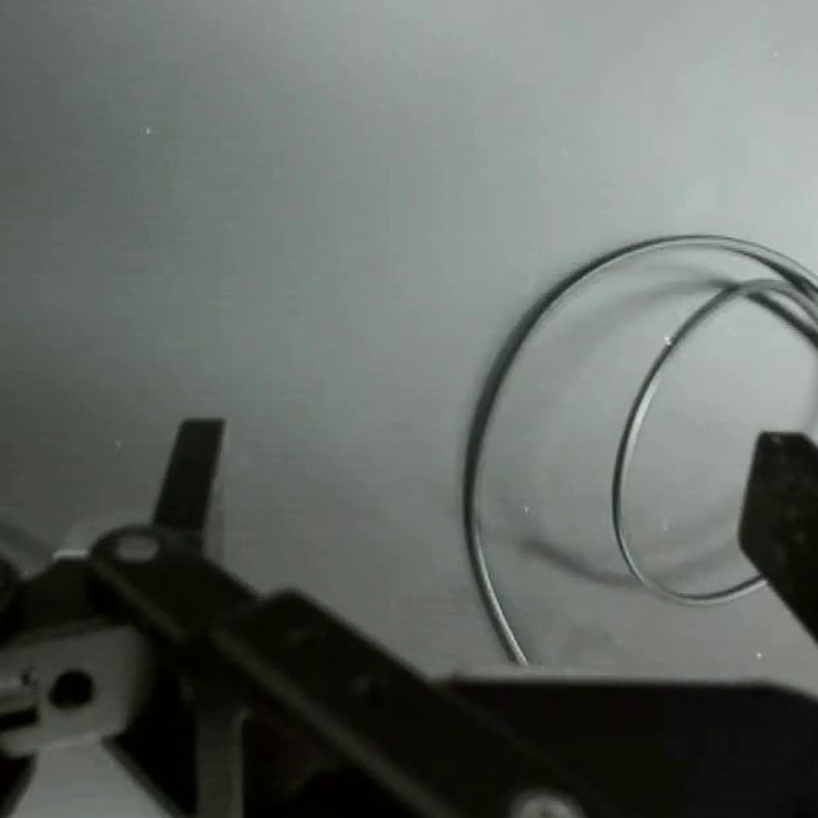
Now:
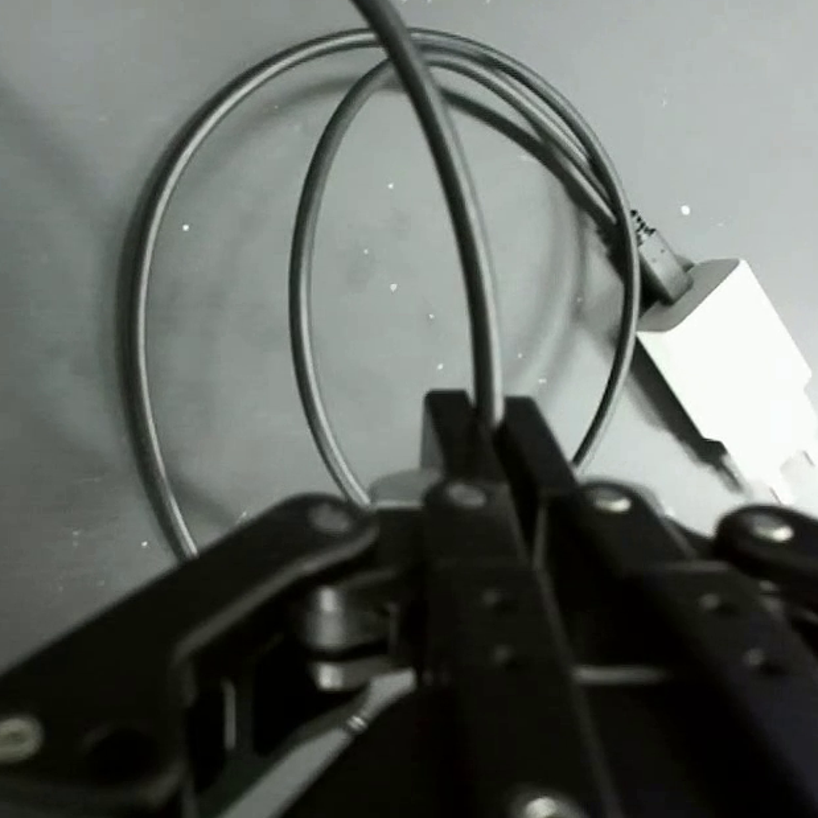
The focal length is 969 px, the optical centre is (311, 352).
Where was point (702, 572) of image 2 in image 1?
on the gripper
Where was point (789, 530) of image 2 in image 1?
on the gripper
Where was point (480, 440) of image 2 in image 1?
on the gripper
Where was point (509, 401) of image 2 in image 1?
on the gripper
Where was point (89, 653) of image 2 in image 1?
on the gripper
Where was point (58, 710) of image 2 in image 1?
on the gripper
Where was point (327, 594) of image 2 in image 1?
on the gripper
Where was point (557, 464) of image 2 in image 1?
on the gripper
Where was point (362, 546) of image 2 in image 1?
on the gripper
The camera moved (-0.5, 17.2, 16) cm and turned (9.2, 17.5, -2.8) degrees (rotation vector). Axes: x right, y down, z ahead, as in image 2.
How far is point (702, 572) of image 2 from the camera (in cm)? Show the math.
In image 1: it moves with the camera, so can't triangulate
Depth: about 10.4 cm
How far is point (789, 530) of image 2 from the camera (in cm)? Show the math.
In image 1: it moves with the camera, so can't triangulate
Depth: about 11.9 cm
